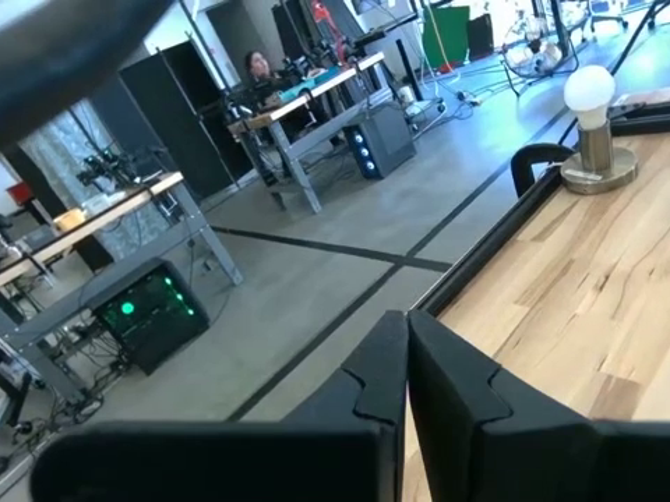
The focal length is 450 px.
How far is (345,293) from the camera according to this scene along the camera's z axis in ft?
8.00

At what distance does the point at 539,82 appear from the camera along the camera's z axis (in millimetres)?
4200

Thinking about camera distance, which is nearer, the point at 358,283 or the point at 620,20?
the point at 358,283

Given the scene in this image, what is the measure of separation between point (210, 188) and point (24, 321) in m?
2.62

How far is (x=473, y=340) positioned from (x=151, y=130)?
4.76m

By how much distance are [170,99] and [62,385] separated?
313.3 cm

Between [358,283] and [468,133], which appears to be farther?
[468,133]

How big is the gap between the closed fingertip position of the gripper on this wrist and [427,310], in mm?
417

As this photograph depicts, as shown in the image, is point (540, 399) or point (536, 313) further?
point (536, 313)

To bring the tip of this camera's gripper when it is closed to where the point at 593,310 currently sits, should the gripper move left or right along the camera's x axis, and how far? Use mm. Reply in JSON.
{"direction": "right", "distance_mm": 232}

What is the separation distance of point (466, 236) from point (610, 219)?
75.34 inches

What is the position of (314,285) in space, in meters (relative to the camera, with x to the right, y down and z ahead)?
(-0.114, 0.201, 2.674)

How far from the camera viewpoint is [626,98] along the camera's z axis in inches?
30.87

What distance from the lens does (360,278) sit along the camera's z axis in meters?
2.52

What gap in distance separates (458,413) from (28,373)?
11.168ft

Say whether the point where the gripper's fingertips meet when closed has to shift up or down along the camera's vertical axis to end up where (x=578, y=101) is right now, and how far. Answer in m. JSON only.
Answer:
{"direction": "up", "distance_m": 0.212}

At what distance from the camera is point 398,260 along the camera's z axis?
2.51m

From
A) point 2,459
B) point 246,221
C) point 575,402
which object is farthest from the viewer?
point 246,221

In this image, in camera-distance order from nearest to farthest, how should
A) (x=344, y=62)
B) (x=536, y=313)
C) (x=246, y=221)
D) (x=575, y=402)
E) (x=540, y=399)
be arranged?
(x=540, y=399), (x=575, y=402), (x=536, y=313), (x=344, y=62), (x=246, y=221)

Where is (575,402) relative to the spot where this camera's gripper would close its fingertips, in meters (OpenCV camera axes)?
(0.175, 0.101, 0.238)

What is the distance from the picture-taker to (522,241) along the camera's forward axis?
0.57 metres

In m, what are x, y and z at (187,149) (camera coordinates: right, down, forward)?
(-1.534, -1.060, 4.863)

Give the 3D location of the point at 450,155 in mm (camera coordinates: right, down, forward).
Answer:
(928, -767, 3587)

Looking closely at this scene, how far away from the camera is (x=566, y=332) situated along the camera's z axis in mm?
410

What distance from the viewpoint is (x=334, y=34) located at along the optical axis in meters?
3.75

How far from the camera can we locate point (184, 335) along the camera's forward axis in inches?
105.77

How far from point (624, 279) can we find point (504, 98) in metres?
4.33
